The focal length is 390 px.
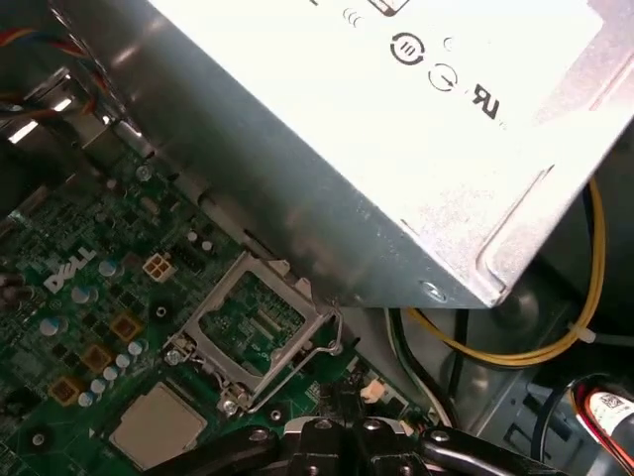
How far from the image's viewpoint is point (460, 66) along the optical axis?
0.240 ft

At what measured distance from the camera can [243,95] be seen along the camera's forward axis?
0.07 meters

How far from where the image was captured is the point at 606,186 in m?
0.15

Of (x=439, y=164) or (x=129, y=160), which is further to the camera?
(x=129, y=160)

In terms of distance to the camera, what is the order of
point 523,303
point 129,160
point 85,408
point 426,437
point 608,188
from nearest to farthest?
point 426,437, point 608,188, point 85,408, point 129,160, point 523,303

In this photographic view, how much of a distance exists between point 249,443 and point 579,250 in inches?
7.16

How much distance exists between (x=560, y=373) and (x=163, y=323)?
0.666ft

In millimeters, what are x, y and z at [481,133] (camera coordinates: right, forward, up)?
(30, 71, 20)

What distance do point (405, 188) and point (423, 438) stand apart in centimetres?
7.3

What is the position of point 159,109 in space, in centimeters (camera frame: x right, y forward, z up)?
(-5.3, 13.4, 4.6)

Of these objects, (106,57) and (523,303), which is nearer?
(106,57)

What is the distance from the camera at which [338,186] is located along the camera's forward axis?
71 mm

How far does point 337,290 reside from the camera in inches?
6.27

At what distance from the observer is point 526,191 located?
0.230 ft

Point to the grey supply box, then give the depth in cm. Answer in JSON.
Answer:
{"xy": [396, 149], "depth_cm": 6.8}

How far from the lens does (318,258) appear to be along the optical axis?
0.14 meters

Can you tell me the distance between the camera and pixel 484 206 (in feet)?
0.23

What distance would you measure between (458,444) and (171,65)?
11.6 centimetres

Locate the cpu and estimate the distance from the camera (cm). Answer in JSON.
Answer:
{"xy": [159, 427], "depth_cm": 17.8}
